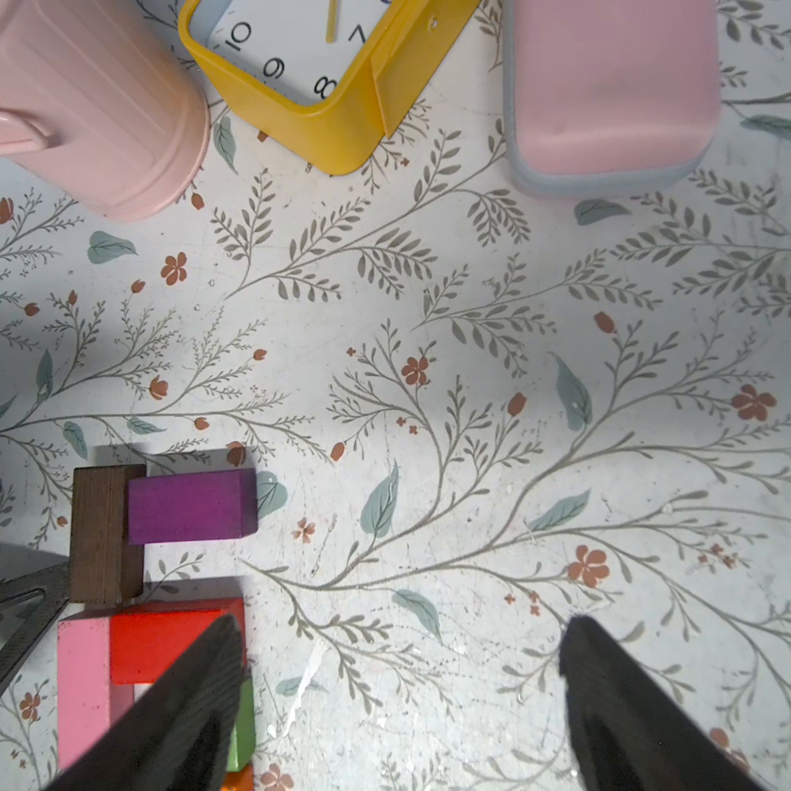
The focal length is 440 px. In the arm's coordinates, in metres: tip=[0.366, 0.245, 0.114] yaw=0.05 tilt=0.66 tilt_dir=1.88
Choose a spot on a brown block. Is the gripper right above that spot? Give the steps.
Brown block: pixel (107, 534)
Where the gripper would land: (456, 555)
Offset right in the image ≈ -0.165 m
Offset up in the image ≈ 0.005 m
Image right, in the arm's axes = (cos(yaw), sin(yaw)) = (cos(0.05), sin(0.05)) = (0.999, 0.050)
Image up, in the arm's axes = (-sin(yaw), cos(yaw)) = (-0.050, 0.999)
Move = offset right * image right + offset up * image up = -0.165 * (0.999, 0.050) + 0.005 * (-0.050, 0.999) = (-0.165, -0.003) m
New position = tip + move = (0.366, 0.245) + (-0.165, -0.003) = (0.201, 0.242) m
Distance to move = sqrt((-0.165)^2 + (-0.003)^2) = 0.165 m
Lined up (within 0.02 m)? 0.165 >= 0.02, so no
